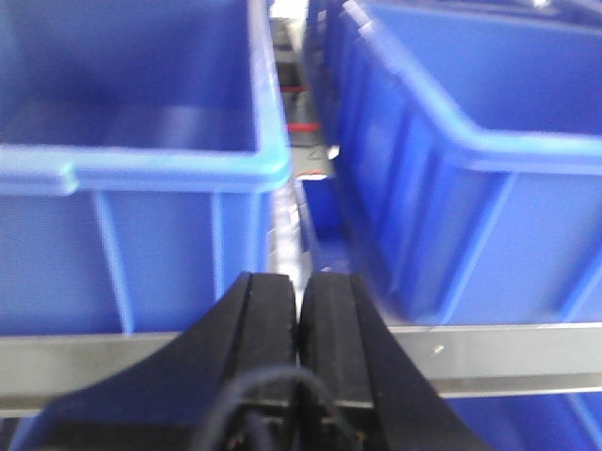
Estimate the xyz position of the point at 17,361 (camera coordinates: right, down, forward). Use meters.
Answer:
(-0.197, 0.113, 0.335)

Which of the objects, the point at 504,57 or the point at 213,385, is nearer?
the point at 213,385

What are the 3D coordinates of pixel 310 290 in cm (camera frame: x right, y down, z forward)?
(0.5, 1.9, 10.5)

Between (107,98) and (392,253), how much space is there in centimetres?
48.1

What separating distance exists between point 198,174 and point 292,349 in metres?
0.176

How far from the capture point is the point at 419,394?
0.236ft

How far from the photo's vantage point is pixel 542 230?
32.0 centimetres

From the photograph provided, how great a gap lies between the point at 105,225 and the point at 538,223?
0.280 m

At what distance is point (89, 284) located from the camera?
0.306 m

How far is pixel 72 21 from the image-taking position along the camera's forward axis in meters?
0.599

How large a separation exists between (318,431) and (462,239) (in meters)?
0.278

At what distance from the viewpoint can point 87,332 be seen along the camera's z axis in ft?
1.097

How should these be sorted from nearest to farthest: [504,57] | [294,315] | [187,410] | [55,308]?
[187,410]
[294,315]
[55,308]
[504,57]

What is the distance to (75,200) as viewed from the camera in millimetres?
261

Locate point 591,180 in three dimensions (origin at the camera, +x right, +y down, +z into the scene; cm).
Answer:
(19.0, -1.6, 29.3)

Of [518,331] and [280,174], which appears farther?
[518,331]

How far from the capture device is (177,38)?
629 millimetres

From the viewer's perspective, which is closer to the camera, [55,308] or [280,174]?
[280,174]

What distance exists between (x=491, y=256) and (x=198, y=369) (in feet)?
0.999

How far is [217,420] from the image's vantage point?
6.1 cm

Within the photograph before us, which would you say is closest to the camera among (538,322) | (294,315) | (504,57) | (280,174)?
(294,315)

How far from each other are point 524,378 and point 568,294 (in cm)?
9.9

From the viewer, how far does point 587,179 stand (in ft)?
0.961
